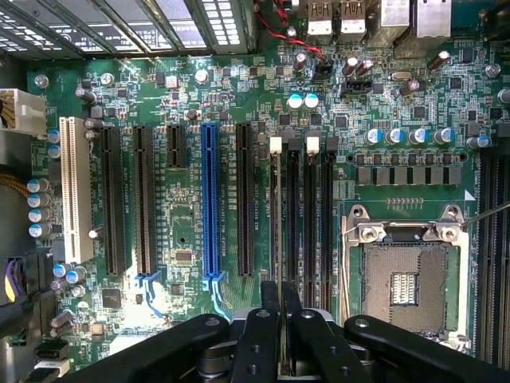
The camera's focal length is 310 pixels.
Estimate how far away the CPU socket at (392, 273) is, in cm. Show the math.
Physical span: about 7.5 cm
Edge pixels: (345, 273), (468, 273)
Span in pixels = 468 - 345 = 123 px
Distance = focal length * physical span / span in pixels = 310 * 7.5 / 123 = 18.9 cm
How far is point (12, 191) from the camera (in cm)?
18.8
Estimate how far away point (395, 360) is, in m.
0.09
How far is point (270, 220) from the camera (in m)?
0.19
